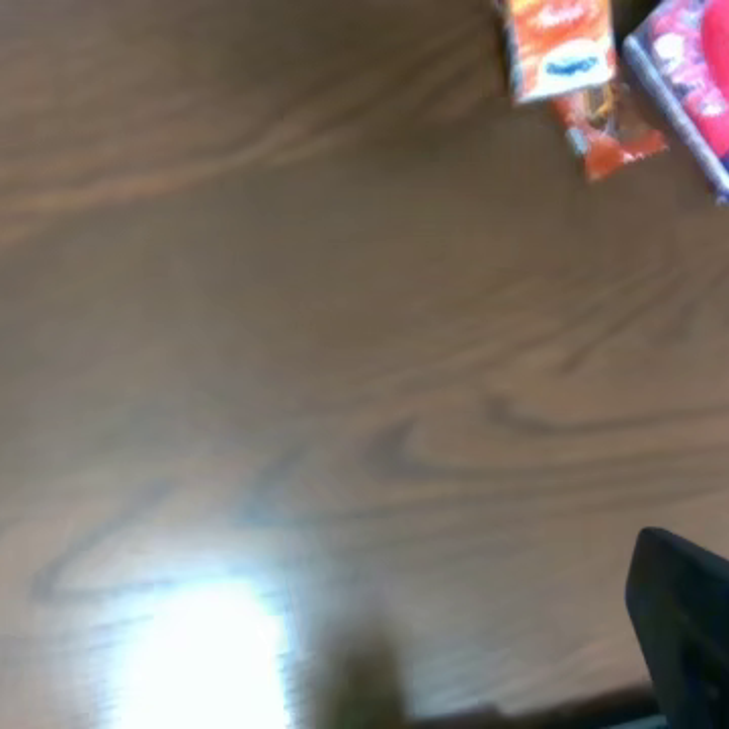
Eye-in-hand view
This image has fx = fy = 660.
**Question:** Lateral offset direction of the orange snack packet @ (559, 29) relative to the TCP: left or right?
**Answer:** The answer is right.

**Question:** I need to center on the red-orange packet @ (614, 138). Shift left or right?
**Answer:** The red-orange packet @ (614, 138)? right.

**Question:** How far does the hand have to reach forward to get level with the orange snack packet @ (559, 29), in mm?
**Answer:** 356mm ahead.

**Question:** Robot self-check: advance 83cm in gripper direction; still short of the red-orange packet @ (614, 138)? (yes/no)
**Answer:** no

